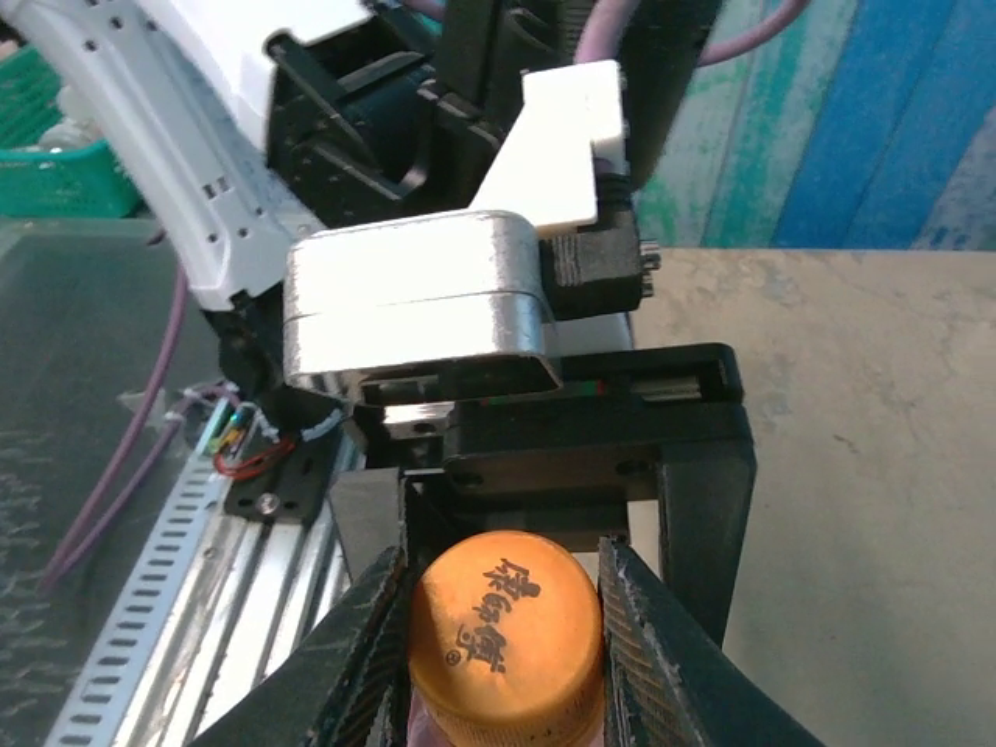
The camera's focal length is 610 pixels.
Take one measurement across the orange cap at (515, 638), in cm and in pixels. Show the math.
True size ~ 2.1 cm
Edges: (408, 638), (603, 638)
Size in the image = 603 - 408 = 195 px
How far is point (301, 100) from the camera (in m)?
0.210
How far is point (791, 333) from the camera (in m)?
0.566
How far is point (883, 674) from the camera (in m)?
0.362
